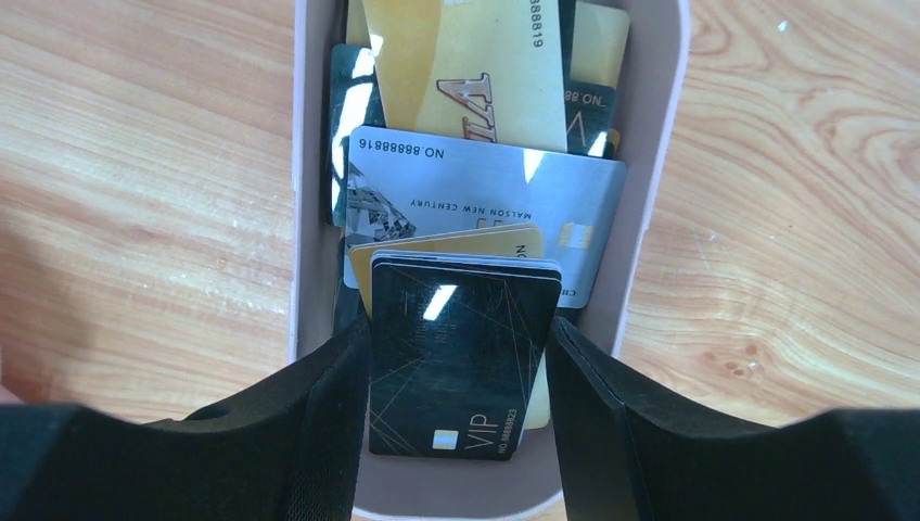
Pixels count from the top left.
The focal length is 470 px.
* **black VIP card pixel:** (461, 347)
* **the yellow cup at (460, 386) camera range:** not in view
